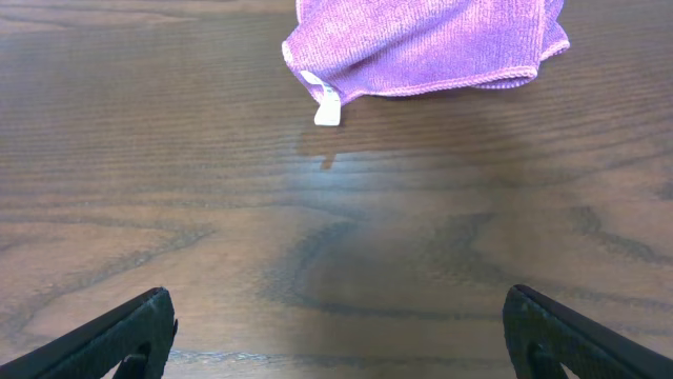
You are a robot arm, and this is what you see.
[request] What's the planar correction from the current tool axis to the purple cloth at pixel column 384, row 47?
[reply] 1.1 inches to the right, 2.5 inches up.
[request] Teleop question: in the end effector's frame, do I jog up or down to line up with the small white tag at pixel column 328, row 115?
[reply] Up.
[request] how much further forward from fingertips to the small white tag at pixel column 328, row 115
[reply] ~5.3 inches.
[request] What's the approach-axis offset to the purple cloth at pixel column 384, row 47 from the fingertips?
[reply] ~5.2 inches.
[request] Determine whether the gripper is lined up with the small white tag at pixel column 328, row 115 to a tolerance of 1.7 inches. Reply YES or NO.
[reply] YES.
